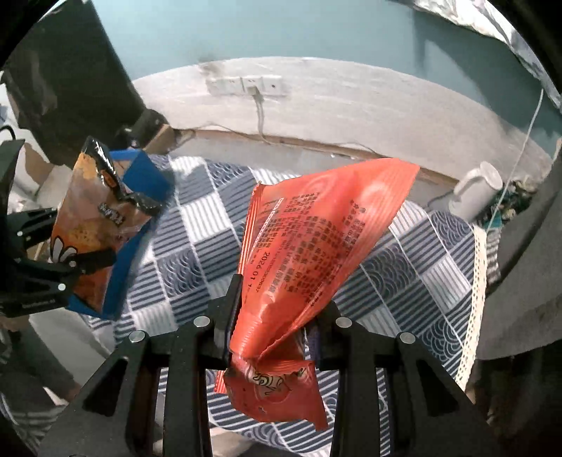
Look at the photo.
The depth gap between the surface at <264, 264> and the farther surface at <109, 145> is seventy-six centimetres.
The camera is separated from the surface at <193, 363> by five centimetres.
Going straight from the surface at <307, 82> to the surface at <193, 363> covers eighty centimetres.
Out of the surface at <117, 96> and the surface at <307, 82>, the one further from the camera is the surface at <117, 96>.
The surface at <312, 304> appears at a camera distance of eight centimetres.
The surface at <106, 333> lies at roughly twenty-eight centimetres from the camera.
